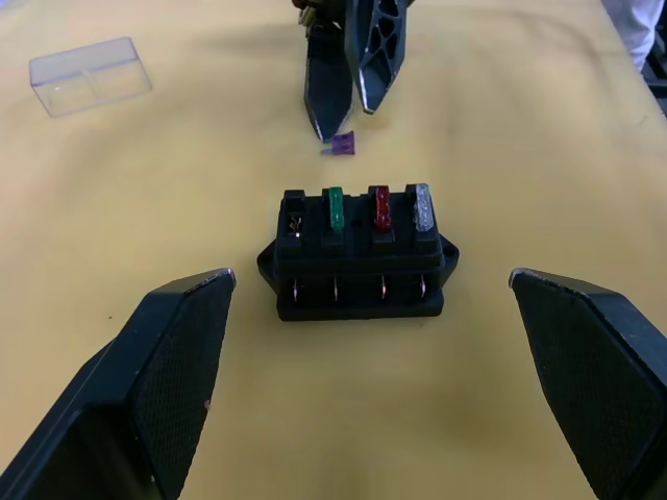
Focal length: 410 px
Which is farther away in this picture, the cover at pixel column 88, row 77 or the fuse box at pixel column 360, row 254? It's the cover.
